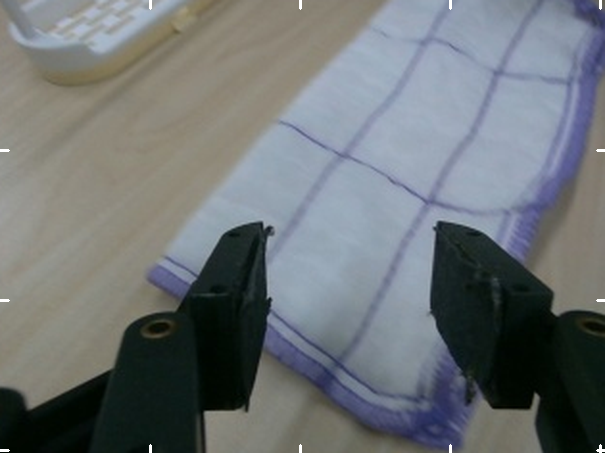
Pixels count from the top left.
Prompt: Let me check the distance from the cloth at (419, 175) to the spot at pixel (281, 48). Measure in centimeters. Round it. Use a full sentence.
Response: The distance of the cloth at (419, 175) from the spot at pixel (281, 48) is about 12 cm.

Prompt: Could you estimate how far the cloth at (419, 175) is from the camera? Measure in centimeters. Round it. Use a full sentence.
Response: From where the picture was taken, the cloth at (419, 175) is about 19 cm away.

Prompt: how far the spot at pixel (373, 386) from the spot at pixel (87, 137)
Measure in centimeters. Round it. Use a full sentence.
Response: The direct distance between the spot at pixel (373, 386) and the spot at pixel (87, 137) works out to 19 cm.

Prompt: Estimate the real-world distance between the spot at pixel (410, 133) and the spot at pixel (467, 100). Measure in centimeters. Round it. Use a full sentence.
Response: From the spot at pixel (410, 133) to the spot at pixel (467, 100) it is 4 cm.

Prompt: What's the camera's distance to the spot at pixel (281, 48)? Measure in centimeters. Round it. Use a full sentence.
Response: The distance from the camera to the spot at pixel (281, 48) is 25 cm.

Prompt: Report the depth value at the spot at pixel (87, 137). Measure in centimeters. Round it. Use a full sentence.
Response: The camera sees the spot at pixel (87, 137) at a depth of 22 cm.

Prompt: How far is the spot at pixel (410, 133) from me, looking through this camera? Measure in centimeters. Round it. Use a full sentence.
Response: The distance from the camera to the spot at pixel (410, 133) is 21 cm.

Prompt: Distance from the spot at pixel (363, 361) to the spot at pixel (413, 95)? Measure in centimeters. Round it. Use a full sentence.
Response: The spot at pixel (413, 95) and the spot at pixel (363, 361) are 15 cm apart.

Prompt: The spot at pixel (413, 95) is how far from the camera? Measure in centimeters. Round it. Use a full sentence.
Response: The distance from the camera to the spot at pixel (413, 95) is 22 cm.

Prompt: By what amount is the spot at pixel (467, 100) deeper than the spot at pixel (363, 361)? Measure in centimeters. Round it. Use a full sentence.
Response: Behind the spot at pixel (363, 361), at a greater camera distance, sits the spot at pixel (467, 100), by 7 cm.

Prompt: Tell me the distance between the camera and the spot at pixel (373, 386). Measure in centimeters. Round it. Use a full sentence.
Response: The image puts the spot at pixel (373, 386) at a depth of 14 cm.

